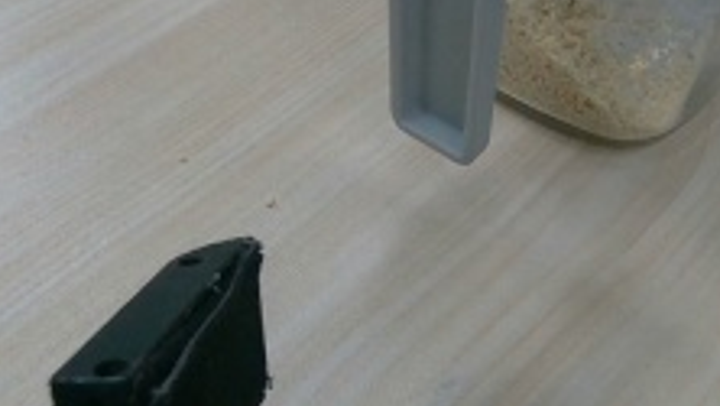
What's the distance to the jar at column 624, row 17 from the camera position? Tell me briefly. Somewhere near 14.3 centimeters.
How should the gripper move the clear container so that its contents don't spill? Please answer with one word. Upright
Say the depth of point column 643, row 180. Tell me briefly. Roughly 16.7 centimeters from the viewpoint.
Depth estimate for point column 604, row 34, please. Tell me briefly. Depth: 14.8 centimeters.
How far is point column 192, row 118 from me, looking through this camera? Tell me briefly. Looks like 19.2 centimeters.
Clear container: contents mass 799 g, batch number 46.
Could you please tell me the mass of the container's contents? 799 g
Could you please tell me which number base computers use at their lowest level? Binary, or base two
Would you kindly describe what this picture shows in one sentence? A black gripper finger reaches over a pale wood-grain surface towards a grey plastic piece and a clear container partly filled with beige, grain-like contents.
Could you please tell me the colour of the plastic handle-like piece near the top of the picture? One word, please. Grey
